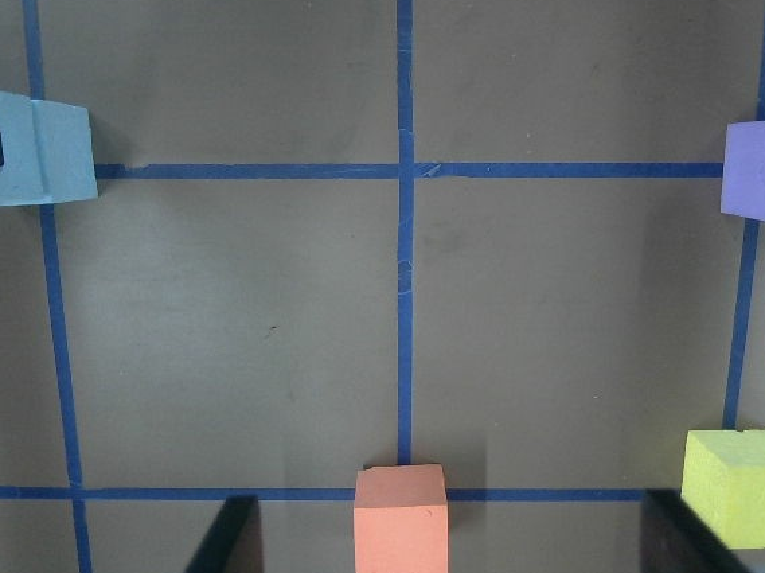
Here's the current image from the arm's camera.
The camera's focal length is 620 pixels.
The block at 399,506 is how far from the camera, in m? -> 0.403 meters
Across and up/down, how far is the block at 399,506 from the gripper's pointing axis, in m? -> 0.014 meters to the left, then 0.110 meters down
